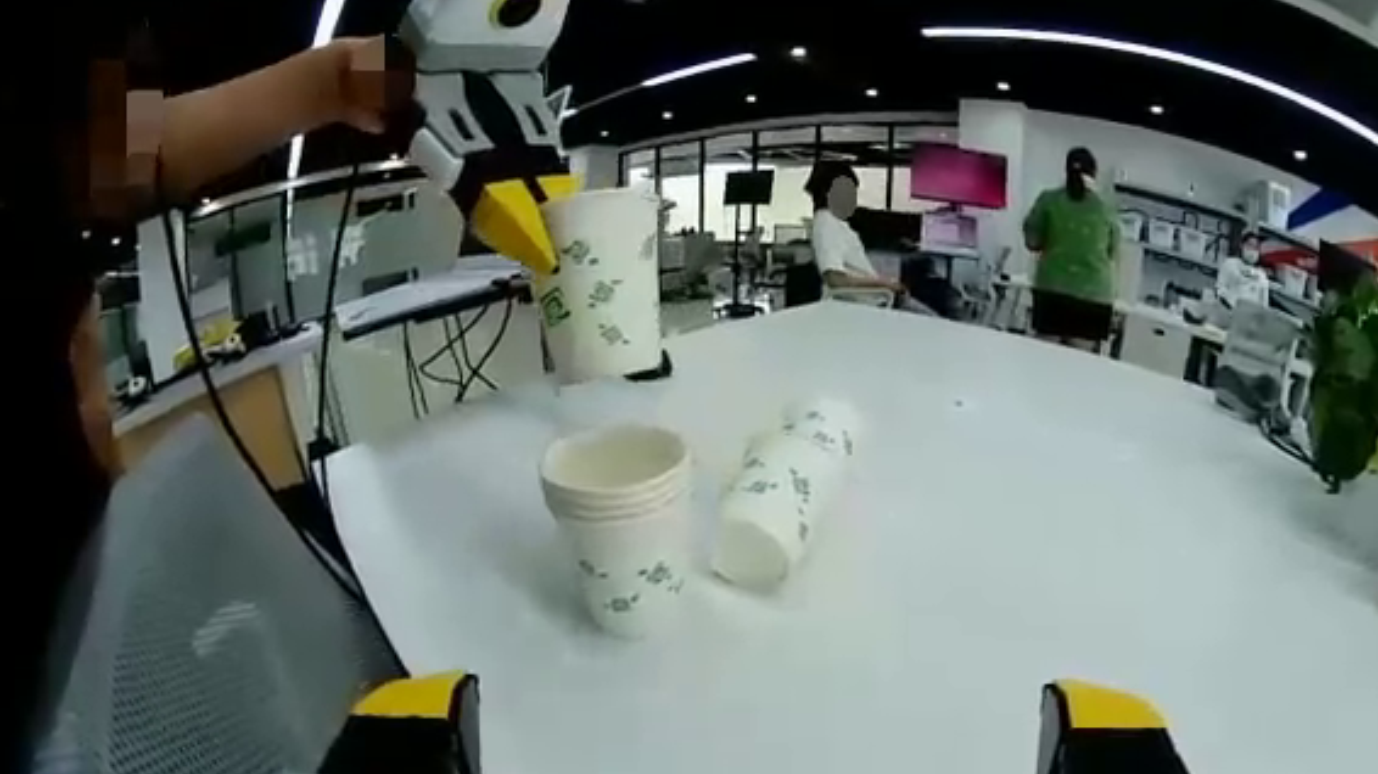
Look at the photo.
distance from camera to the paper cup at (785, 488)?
11.7 in
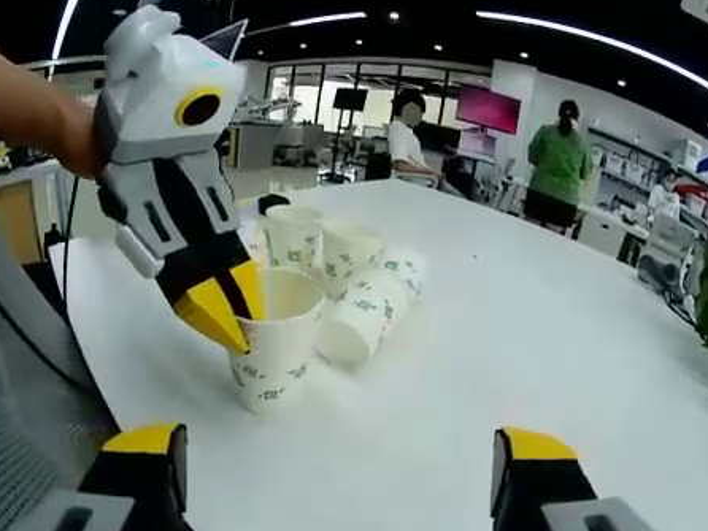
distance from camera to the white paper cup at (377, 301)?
11.8 in
